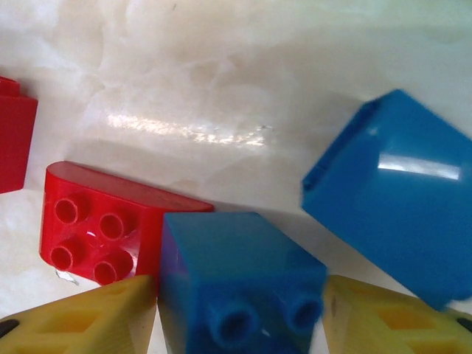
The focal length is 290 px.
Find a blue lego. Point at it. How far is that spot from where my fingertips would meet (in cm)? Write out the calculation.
Where the fingertips would meet: pixel (238, 289), depth ~ 9.3 cm
Blue lego: pixel (389, 187), depth ~ 6.0 cm
Ahead = object depth - fingertip depth = 6.0 - 9.3 = -3.3 cm
Right of the fingertips ~ 3.1 cm
Down from the fingertips ~ -3.4 cm
Distance = sqrt(ahead**2 + right**2 + down**2) = sqrt((-3.3)**2 + 3.1**2 + (-3.4)**2) = 5.7 cm
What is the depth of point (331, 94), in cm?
8.9
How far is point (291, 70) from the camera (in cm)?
9.0
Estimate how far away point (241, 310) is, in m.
0.06
